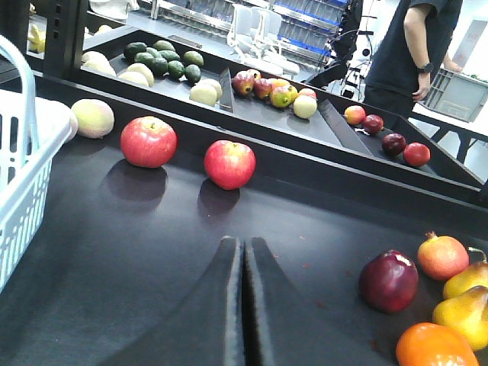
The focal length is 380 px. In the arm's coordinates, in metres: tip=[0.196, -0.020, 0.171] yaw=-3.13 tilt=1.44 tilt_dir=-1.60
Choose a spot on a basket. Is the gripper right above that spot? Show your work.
Basket: pixel (34, 123)
Going straight down, the gripper lands: below the picture
Offset right in the picture ≈ -0.161 m
Offset up in the picture ≈ 0.232 m
Picture right, in the arm's axes = (cos(yaw), sin(yaw)) = (cos(-3.13), sin(-3.13)) = (-1.000, -0.012)
Picture up, in the arm's axes = (-sin(yaw), cos(yaw)) = (0.012, -1.000)
Move = offset right × picture right + offset up × picture up = -0.161 × (-1.000, -0.012) + 0.232 × (0.012, -1.000) = (0.164, -0.230) m
Target = tip + move = (0.196, -0.020) + (0.164, -0.230) = (0.360, -0.250) m
Distance to move = √(0.164² + (-0.230)²) = 0.282 m
Lined up (within 0.02 m)? 0.282 ≥ 0.02, so no
